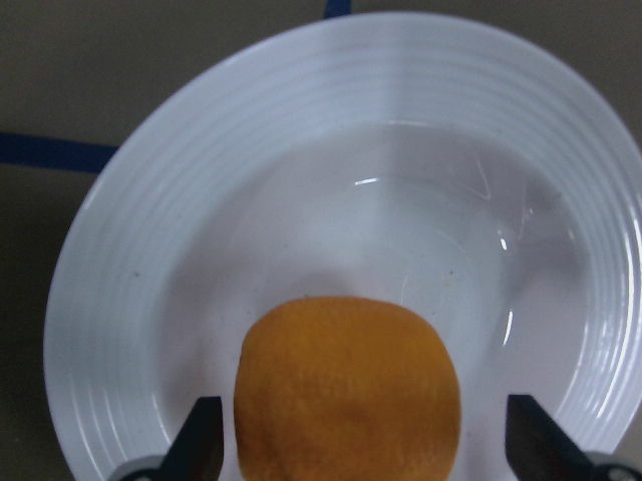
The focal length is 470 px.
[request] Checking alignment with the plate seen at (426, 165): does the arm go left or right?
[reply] right
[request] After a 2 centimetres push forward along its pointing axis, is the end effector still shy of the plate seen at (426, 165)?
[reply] no
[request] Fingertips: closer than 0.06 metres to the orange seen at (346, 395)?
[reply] yes
